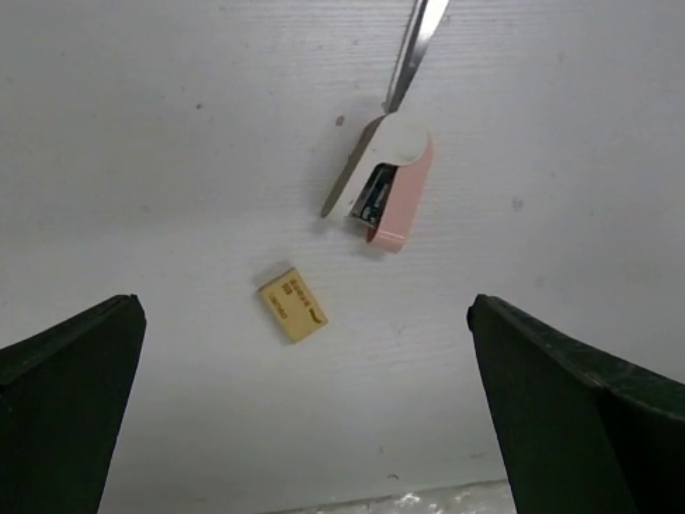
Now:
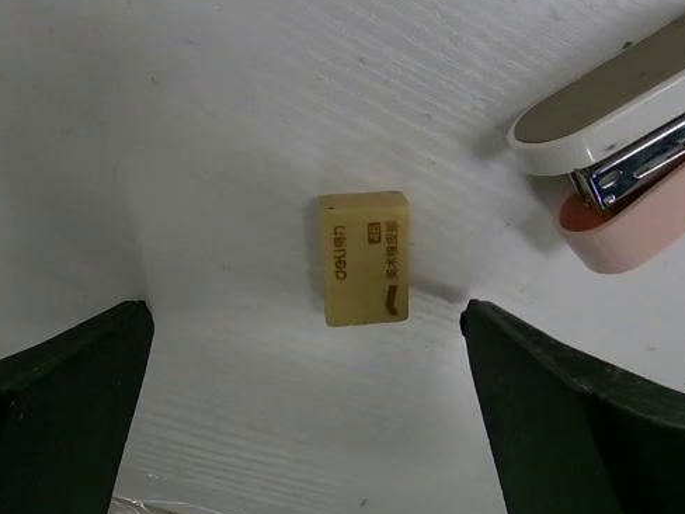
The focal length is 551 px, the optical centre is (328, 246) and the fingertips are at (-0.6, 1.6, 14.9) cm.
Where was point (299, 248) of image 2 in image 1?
[261, 317]
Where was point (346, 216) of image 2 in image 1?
[270, 289]
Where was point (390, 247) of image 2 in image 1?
[298, 291]
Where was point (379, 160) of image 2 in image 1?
[275, 258]
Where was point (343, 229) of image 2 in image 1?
[273, 295]
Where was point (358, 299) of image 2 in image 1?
[299, 323]
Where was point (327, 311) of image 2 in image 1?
[287, 337]
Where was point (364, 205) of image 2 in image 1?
[276, 280]
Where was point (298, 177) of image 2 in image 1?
[243, 285]
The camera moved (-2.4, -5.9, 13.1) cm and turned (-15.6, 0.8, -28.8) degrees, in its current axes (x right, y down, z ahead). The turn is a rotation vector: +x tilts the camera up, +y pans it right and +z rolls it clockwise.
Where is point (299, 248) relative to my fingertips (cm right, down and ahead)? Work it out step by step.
Same point in image 1: (261, 317)
Lens distortion: small
Corrected for the turn = (261, 317) rotated by (15.6, -0.8, 28.8) degrees = (264, 129)
Disparity in y = 129 - 248 = -119 px
Pixels from centre = 129 - 246 = -117 px
Depth = (focal length * move down - pixels from centre * move ahead) / disparity = (551 * (-5.9) - (-117) * 13.1) / (-119) = (-3250.9 - (-1532.7)) / (-119) = -1718.2 / (-119) = 14.4 cm
Right of the camera = (x - centre x) * depth / focal length = (299 - 328) * 14.4 / 551 = -0.8 cm
Down from the camera = (y - centre y) * depth / focal length = (248 - 246) * 14.4 / 551 = 0.1 cm
From the fingertips = (right, down, depth) - fingertips = (-0.8, 0.1, 14.4) - (-0.6, 1.6, 14.9) = (-0.2, -1.5, -0.5) cm
Between the fingers? maybe
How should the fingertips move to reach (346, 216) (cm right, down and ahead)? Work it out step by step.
Same point in image 1: (270, 289)
Lens distortion: small
Corrected for the turn = (270, 289) rotated by (15.6, -0.8, 28.8) degrees = (285, 107)
Disparity in y = 107 - 216 = -109 px
Pixels from centre = 107 - 246 = -139 px
Depth = (focal length * move down - pixels from centre * move ahead) / disparity = (551 * (-5.9) - (-139) * 13.1) / (-109) = (-3250.9 - (-1820.9)) / (-109) = -1430 / (-109) = 13.1 cm
Right of the camera = (x - centre x) * depth / focal length = (346 - 328) * 13.1 / 551 = 0.4 cm
Down from the camera = (y - centre y) * depth / focal length = (216 - 246) * 13.1 / 551 = -0.7 cm
From the fingertips = (right, down, depth) - fingertips = (0.4, -0.7, 13.1) - (-0.6, 1.6, 14.9) = (1.0, -2.3, -1.8) cm
Between the fingers? no
